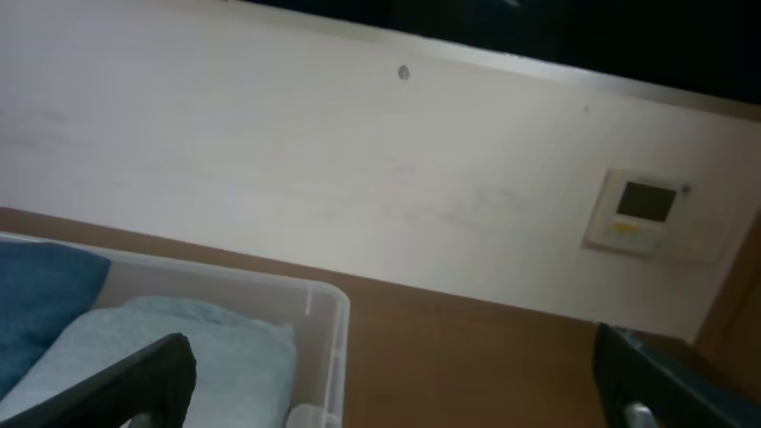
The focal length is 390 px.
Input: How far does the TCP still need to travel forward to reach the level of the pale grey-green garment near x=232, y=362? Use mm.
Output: 112 millimetres
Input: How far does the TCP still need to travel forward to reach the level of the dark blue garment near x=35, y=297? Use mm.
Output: 124 millimetres
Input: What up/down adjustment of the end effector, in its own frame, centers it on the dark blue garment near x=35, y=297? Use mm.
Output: 79 millimetres down
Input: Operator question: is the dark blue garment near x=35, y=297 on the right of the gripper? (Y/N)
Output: N
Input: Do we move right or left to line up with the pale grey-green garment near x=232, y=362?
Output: left
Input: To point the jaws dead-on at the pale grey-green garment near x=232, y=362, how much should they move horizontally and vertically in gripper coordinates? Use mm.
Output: 94 millimetres left and 119 millimetres down
